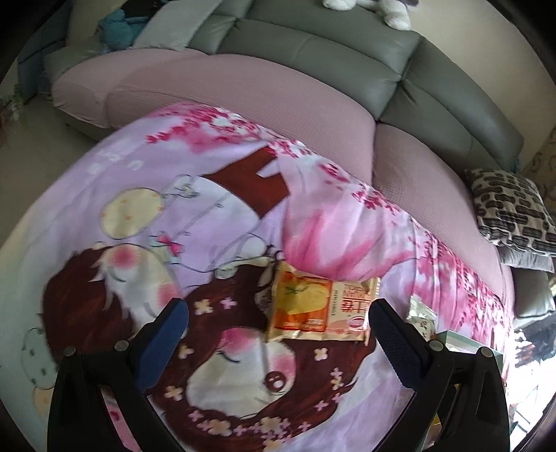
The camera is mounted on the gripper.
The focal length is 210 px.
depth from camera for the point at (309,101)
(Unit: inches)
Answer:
Maybe 17.9 inches.
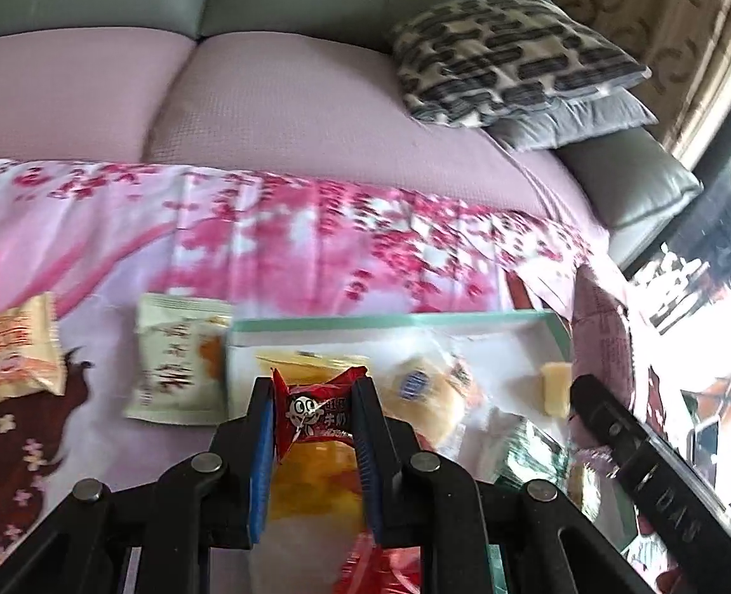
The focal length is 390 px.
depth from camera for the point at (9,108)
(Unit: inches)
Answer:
Maybe 12.2 inches.
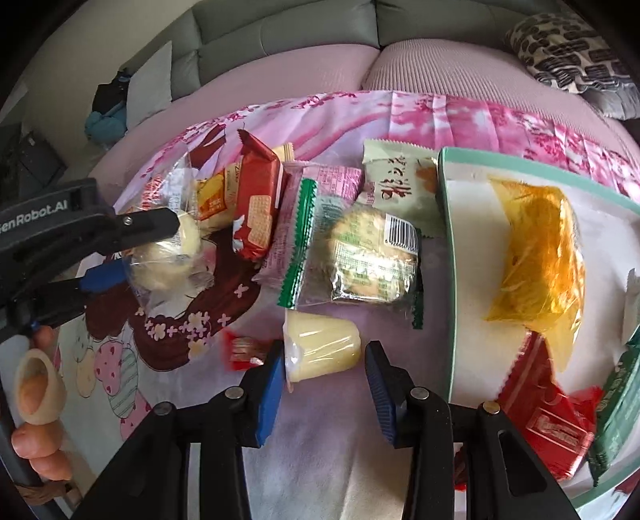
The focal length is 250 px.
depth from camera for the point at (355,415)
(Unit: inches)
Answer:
Maybe 4.5 inches.
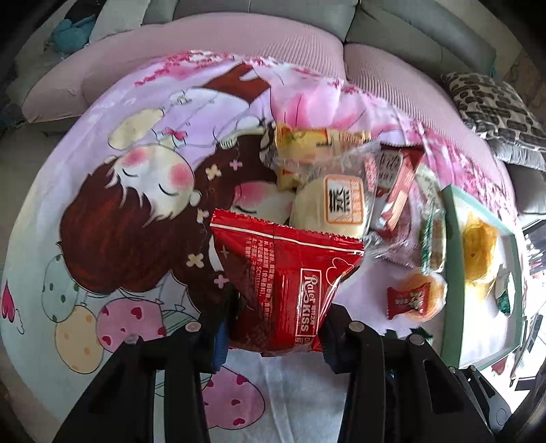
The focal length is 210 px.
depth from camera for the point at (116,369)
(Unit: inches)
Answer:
Maybe 1.9 inches.
